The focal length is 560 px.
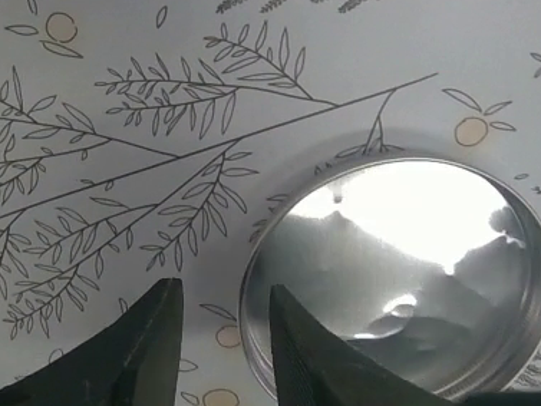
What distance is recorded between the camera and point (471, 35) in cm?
14.3

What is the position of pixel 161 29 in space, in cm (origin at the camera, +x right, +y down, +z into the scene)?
(-2.7, -4.2, 13.7)

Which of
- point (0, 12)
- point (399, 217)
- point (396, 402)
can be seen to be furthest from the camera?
point (399, 217)

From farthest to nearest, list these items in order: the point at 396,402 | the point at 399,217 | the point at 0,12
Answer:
the point at 399,217, the point at 0,12, the point at 396,402

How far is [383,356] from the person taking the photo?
17.3 centimetres

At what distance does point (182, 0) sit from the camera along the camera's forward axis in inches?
5.31

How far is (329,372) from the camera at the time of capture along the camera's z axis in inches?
3.39

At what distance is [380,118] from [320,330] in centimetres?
6.5

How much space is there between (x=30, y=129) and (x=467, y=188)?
11.7 cm

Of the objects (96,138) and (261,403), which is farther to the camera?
(261,403)

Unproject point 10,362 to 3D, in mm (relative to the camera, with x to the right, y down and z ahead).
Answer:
(-79, 49, 164)

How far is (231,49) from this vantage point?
0.458ft

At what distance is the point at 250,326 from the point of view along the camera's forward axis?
16.6 cm

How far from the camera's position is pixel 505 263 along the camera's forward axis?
0.165 m

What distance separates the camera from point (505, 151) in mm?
154

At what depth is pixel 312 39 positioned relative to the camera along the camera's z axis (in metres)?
0.140

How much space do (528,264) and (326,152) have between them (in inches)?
2.71

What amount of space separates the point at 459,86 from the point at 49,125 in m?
0.105

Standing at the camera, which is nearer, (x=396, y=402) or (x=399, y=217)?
(x=396, y=402)

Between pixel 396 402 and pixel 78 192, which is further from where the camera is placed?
pixel 78 192

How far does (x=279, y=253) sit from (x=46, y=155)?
68 mm

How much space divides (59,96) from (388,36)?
0.083 meters

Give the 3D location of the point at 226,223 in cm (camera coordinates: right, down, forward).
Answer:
(-1.2, 0.6, 15.4)
